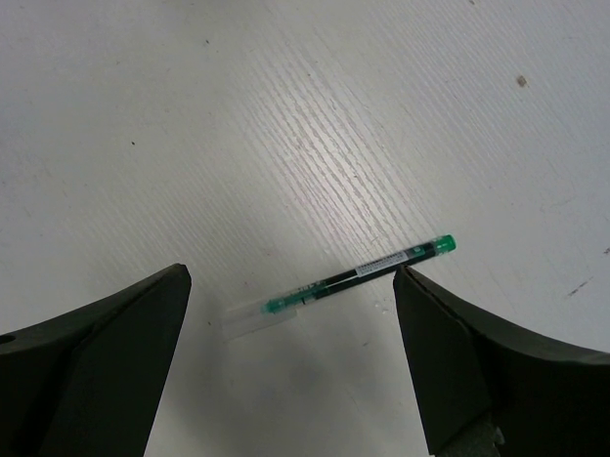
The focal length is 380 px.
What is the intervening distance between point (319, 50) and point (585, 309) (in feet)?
0.717

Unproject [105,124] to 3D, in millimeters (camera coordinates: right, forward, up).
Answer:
(-117, 223, 61)

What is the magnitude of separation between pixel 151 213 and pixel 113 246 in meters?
0.029

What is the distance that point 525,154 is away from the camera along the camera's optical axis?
22.4 cm

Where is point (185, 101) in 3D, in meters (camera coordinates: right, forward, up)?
(-0.070, 0.224, 0.075)

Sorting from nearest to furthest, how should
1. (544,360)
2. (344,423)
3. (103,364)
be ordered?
(544,360), (103,364), (344,423)

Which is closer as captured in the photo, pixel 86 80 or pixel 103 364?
pixel 103 364

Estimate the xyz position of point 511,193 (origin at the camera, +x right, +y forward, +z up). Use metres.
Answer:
(0.122, 0.223, 0.020)

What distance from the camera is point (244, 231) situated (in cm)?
22.2

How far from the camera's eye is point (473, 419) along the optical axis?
0.265 ft

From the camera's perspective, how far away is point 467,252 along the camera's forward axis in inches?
8.75

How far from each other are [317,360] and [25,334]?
16.4 centimetres

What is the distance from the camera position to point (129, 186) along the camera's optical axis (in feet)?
0.730

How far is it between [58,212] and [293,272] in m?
0.142

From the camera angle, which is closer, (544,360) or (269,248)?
(544,360)

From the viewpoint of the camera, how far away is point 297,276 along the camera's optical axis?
0.727ft

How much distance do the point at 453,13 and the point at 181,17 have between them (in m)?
0.161

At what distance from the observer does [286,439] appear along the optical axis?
0.219 metres

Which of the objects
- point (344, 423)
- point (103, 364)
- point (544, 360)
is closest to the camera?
point (544, 360)

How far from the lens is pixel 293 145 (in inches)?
8.79

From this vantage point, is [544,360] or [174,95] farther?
[174,95]

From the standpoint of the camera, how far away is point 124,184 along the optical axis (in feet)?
0.730

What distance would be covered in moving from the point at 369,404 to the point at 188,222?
0.149 meters
